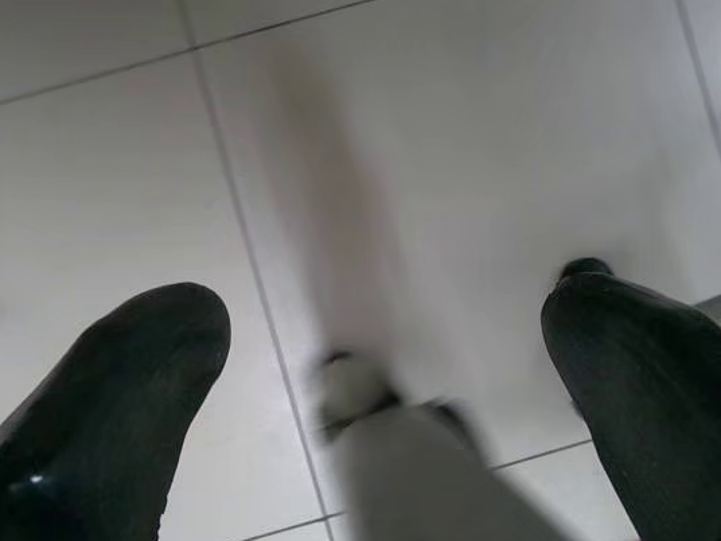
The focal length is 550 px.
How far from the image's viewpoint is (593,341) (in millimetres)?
86

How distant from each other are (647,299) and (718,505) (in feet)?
0.093

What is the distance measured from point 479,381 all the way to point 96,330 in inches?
23.60

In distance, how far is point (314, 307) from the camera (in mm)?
638

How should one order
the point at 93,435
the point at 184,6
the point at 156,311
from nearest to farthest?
the point at 93,435, the point at 156,311, the point at 184,6

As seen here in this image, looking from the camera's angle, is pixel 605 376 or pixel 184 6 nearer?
pixel 605 376

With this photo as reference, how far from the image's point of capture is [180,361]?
0.081 m

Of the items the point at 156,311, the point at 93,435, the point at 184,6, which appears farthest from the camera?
the point at 184,6

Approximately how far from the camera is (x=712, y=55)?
65.8 centimetres

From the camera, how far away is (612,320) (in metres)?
0.081

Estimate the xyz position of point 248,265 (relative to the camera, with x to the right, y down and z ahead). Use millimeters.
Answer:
(-132, -5, 637)

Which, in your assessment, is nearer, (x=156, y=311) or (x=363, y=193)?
(x=156, y=311)

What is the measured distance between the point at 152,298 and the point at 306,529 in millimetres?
626

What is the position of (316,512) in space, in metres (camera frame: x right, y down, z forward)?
(-0.051, 0.284, 0.635)

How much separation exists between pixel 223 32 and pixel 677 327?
2.139 feet

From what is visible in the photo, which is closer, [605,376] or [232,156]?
[605,376]

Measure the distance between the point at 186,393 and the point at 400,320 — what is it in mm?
560

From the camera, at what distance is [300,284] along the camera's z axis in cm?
63.9

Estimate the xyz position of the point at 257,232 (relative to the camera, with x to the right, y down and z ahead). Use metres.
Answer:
(-0.121, -0.045, 0.640)

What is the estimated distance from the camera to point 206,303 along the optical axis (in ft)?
0.302

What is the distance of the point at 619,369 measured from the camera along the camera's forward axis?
0.261 ft

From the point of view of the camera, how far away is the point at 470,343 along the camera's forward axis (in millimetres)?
638
